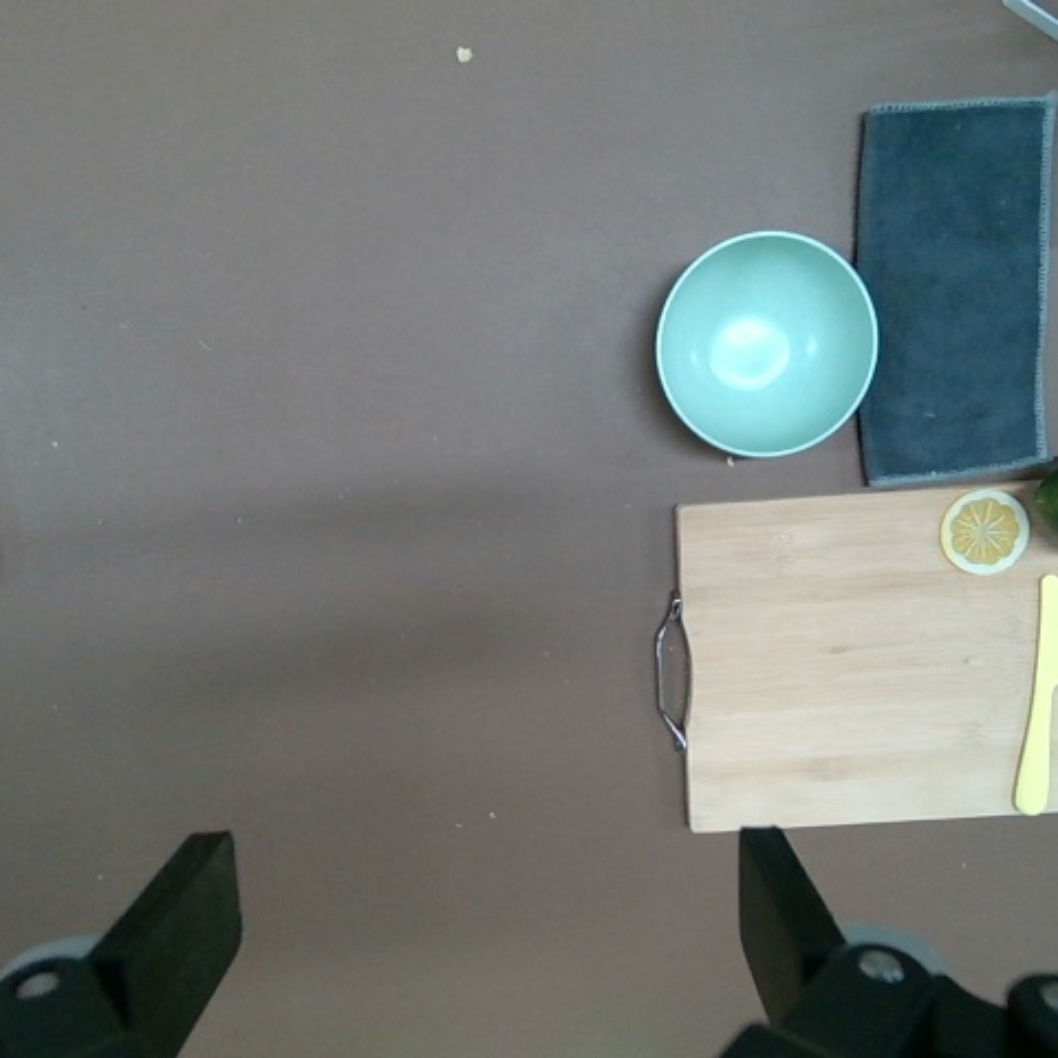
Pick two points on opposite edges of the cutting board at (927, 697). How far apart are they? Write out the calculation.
Actual size: about 23.9 cm
Opposite edges: (917, 489), (933, 819)
Size in the image = sqrt((933 - 917)^2 + (819 - 489)^2) = 330 px
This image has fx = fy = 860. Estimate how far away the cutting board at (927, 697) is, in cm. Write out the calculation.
Depth = focal length * actual size / size in the image = 860 * 23.9 / 330 = 62.3 cm
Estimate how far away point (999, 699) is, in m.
0.59
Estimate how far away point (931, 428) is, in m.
0.57
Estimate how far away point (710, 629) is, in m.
0.59
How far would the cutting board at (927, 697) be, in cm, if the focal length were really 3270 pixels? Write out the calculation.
Depth = focal length * actual size / size in the image = 3270 * 23.9 / 330 = 236.8 cm
